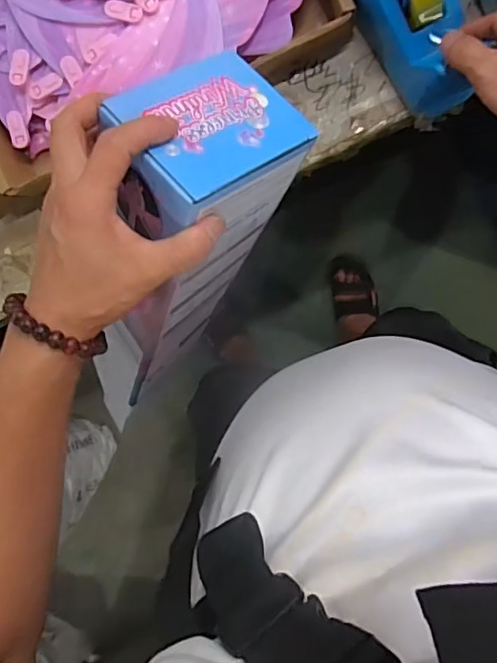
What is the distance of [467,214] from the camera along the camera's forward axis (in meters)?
1.17

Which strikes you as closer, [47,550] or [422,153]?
[47,550]

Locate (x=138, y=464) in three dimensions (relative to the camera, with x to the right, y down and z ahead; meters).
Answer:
(-0.264, 0.307, 1.404)

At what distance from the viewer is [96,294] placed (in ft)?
0.97

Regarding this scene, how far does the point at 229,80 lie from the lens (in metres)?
0.33

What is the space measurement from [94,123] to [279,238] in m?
0.98

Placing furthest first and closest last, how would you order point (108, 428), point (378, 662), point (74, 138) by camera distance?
1. point (108, 428)
2. point (74, 138)
3. point (378, 662)

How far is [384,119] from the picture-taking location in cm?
52.7

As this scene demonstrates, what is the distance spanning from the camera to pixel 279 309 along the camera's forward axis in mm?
1292

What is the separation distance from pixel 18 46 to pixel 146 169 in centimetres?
32.8

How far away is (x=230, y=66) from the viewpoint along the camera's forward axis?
34.3cm

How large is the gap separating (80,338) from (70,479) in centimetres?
112.8

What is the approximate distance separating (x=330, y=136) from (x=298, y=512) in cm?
36.9

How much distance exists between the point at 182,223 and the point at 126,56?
28.0 cm

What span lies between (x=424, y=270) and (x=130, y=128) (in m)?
1.05

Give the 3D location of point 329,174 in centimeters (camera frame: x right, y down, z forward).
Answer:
(17.8, -34.9, 121.0)

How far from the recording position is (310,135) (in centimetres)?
33.4

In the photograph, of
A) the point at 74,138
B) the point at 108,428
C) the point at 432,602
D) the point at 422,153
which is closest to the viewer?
the point at 432,602

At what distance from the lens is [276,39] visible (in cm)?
48.5

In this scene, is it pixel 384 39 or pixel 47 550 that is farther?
pixel 384 39

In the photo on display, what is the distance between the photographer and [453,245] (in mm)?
1201

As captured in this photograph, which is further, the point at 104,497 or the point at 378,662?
the point at 104,497

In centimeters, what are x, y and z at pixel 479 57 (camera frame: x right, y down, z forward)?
(16.1, -19.1, 37.2)
